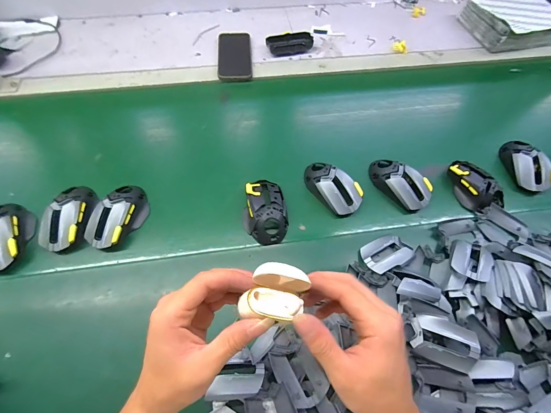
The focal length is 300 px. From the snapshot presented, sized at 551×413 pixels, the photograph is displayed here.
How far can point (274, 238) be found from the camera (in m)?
0.50

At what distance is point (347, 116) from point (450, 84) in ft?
0.82

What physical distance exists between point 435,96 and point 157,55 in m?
0.64

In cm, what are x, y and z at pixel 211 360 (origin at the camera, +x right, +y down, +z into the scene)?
(-4.8, 11.6, 23.0)

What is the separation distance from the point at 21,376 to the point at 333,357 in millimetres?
432

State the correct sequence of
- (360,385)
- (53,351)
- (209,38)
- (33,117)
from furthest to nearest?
1. (209,38)
2. (33,117)
3. (53,351)
4. (360,385)

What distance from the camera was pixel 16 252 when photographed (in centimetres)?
45.8

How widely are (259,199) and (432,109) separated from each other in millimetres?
460

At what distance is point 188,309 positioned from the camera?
236mm

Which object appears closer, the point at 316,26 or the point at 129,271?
the point at 129,271

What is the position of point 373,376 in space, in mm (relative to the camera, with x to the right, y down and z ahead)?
(73, 127, 228)

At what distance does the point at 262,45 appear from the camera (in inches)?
28.74

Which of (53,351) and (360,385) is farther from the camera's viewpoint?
(53,351)

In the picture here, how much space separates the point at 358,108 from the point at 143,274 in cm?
53.9

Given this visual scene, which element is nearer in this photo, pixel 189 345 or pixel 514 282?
pixel 189 345

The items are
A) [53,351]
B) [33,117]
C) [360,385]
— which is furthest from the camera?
[33,117]

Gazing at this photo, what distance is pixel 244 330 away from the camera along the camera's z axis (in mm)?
236

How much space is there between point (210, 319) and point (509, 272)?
1.425ft

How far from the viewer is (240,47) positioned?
71.5 centimetres

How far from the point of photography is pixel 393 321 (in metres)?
0.24

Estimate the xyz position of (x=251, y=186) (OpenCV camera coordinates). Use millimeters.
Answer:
(-41, -35, 527)

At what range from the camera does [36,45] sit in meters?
0.70

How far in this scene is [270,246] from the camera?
49.7 centimetres
